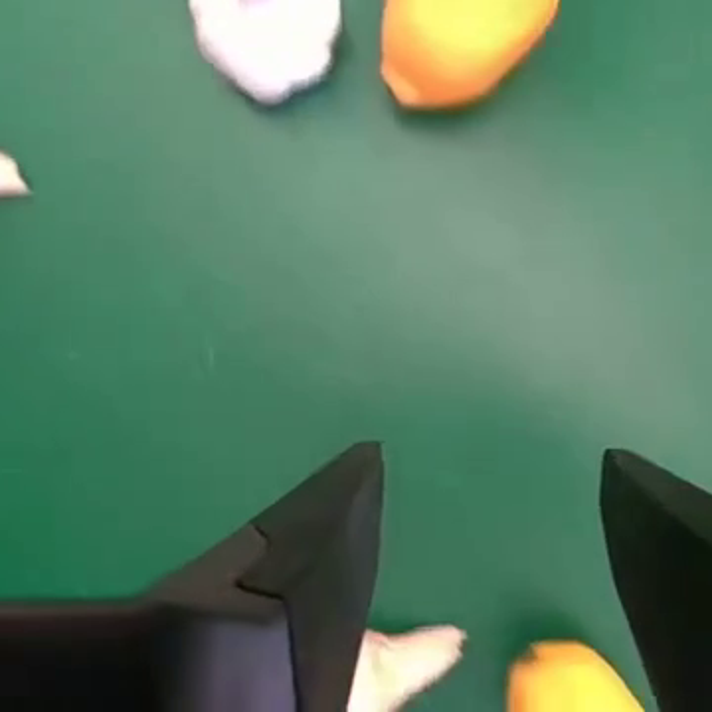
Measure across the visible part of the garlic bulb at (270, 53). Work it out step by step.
Real span ≈ 5.0 cm
Endpoints: (202, 53), (333, 53)
Span in the image = 333 − 202 = 131 px
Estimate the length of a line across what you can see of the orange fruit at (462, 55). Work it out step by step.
Real span ≈ 5.4 cm
Endpoints: (380, 55), (527, 55)
Span in the image = 527 − 380 = 147 px
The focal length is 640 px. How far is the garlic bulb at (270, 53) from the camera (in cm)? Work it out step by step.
Distance from the camera = focal length × real span / span in the image = 640 × 5.0 / 131 = 24.4 cm
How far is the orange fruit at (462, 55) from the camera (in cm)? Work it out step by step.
Distance from the camera = focal length × real span / span in the image = 640 × 5.4 / 147 = 23.5 cm
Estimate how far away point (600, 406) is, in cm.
26.2
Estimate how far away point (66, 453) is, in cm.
27.1
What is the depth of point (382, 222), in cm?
26.7
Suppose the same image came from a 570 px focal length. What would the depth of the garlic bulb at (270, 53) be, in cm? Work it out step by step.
Distance from the camera = focal length × real span / span in the image = 570 × 5.0 / 131 = 21.8 cm
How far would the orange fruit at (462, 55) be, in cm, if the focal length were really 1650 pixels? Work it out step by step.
Distance from the camera = focal length × real span / span in the image = 1650 × 5.4 / 147 = 60.6 cm
